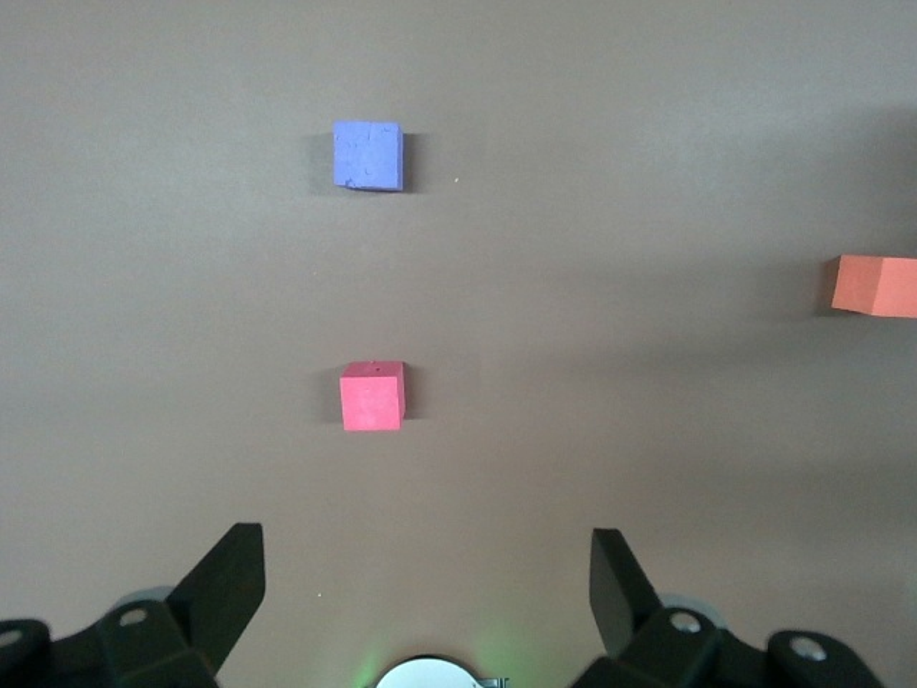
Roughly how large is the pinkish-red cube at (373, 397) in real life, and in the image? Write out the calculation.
Actual size: about 7.5 cm
Edge pixels: (373, 361), (373, 430)
Size in the image = 430 - 361 = 69 px
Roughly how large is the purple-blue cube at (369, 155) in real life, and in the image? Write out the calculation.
Actual size: about 6.5 cm
Edge pixels: (334, 155), (403, 155)
Size in the image = 403 - 334 = 69 px
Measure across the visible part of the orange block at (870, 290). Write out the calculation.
Actual size: about 5.9 cm
Edge pixels: (870, 314), (872, 257)
Size in the image = sqrt((872 - 870)^2 + (314 - 257)^2) = 57 px
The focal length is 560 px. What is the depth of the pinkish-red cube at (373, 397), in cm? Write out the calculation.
Distance = focal length * actual size / size in the image = 560 * 7.5 / 69 = 60.9 cm
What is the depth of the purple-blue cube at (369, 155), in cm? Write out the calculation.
Distance = focal length * actual size / size in the image = 560 * 6.5 / 69 = 52.8 cm
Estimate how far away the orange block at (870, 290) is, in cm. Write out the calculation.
Distance = focal length * actual size / size in the image = 560 * 5.9 / 57 = 58.0 cm
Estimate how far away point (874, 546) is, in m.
0.694
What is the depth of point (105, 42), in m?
0.549
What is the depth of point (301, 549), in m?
0.683
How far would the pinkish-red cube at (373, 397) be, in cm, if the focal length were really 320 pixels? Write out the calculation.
Distance = focal length * actual size / size in the image = 320 * 7.5 / 69 = 34.8 cm
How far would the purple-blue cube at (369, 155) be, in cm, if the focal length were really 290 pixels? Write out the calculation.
Distance = focal length * actual size / size in the image = 290 * 6.5 / 69 = 27.3 cm
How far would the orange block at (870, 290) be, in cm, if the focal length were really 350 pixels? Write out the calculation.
Distance = focal length * actual size / size in the image = 350 * 5.9 / 57 = 36.2 cm
